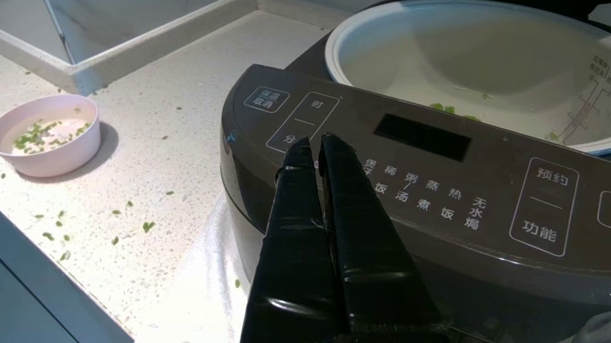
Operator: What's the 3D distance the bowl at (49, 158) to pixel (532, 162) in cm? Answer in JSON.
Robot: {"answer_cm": 41.0}
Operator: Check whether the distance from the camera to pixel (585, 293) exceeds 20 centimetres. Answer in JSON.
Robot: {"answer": false}
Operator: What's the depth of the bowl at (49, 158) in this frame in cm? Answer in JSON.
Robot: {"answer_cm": 37.6}
